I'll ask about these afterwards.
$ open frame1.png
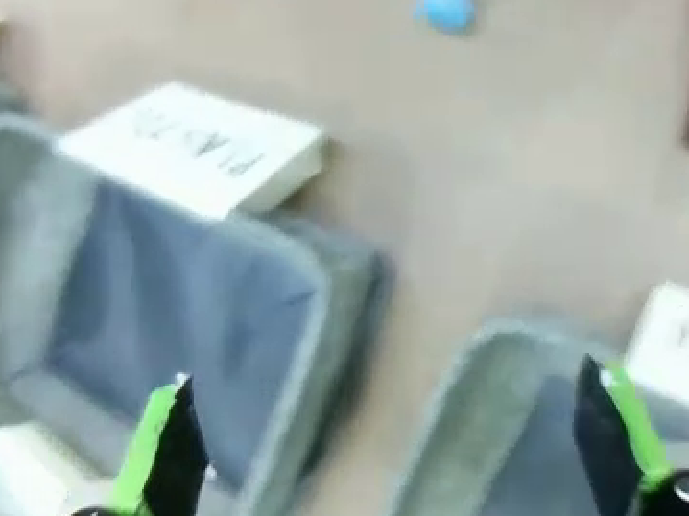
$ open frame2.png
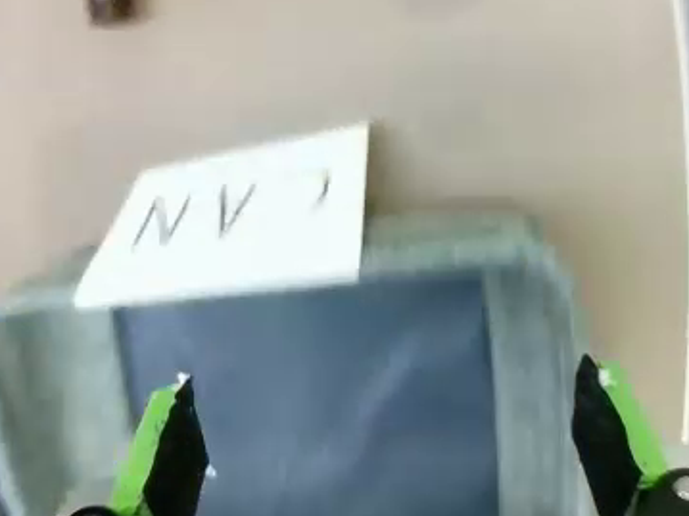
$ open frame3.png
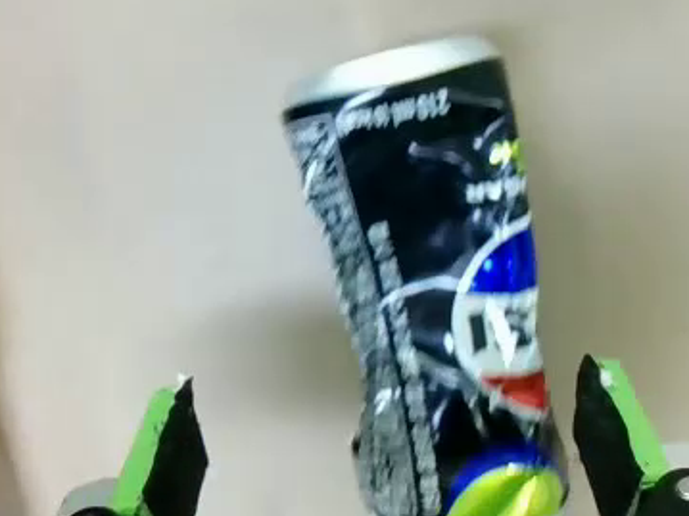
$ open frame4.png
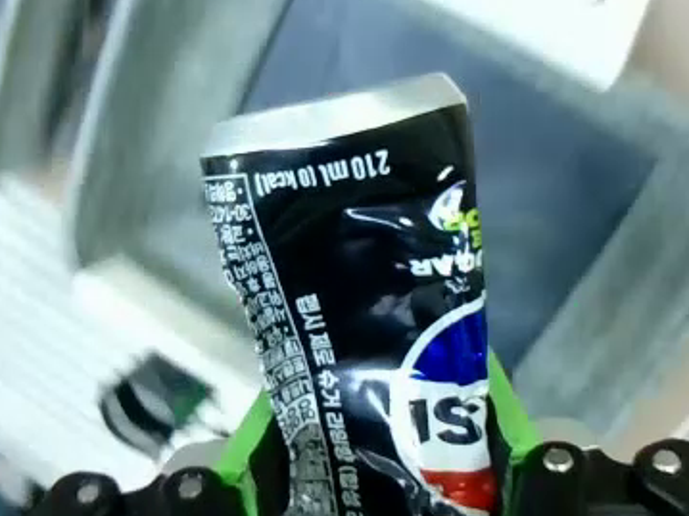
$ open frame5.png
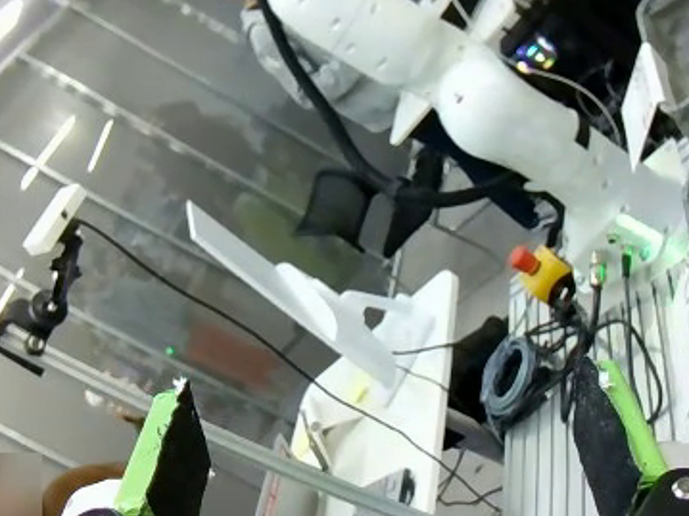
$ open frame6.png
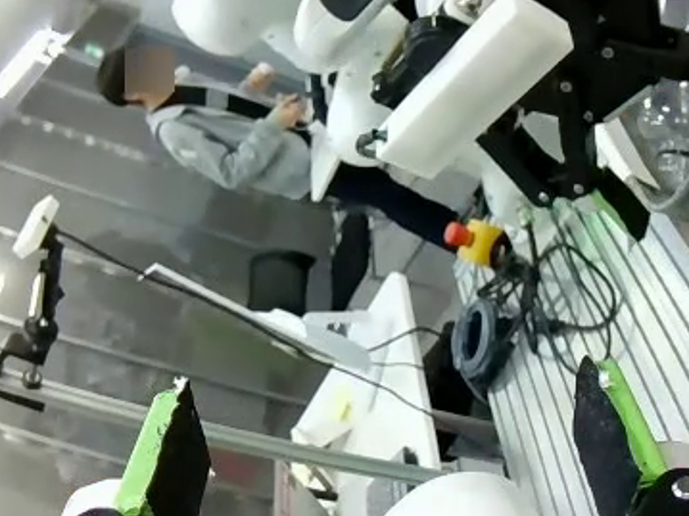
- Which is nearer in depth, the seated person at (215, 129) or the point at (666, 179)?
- the point at (666, 179)
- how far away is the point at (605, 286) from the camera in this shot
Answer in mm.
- 799 millimeters
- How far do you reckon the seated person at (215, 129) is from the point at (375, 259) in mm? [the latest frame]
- 781 millimeters
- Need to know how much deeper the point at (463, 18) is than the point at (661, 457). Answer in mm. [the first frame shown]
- 299 millimeters
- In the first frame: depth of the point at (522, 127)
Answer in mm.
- 391 millimeters
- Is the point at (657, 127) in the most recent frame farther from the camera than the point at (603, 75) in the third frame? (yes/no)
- yes
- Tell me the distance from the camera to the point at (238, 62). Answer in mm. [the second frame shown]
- 373 millimeters
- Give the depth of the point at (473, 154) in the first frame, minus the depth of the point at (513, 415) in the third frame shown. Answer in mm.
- 270 millimeters
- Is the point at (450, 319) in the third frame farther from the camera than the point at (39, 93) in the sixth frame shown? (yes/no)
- no
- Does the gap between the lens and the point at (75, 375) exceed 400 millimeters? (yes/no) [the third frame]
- no
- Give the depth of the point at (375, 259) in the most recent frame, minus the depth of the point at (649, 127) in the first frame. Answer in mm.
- 2065 millimeters
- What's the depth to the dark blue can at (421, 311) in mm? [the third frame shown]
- 131 millimeters
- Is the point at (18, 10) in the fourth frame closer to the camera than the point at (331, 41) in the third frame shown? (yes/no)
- no
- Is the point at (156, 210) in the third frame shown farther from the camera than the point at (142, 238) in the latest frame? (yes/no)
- no
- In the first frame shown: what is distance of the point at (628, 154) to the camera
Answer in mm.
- 363 millimeters
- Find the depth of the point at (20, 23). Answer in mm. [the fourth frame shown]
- 279 millimeters
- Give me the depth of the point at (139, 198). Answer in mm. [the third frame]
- 209 millimeters
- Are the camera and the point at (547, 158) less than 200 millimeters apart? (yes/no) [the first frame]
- no
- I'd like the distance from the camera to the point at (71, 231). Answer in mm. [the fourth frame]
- 305 millimeters
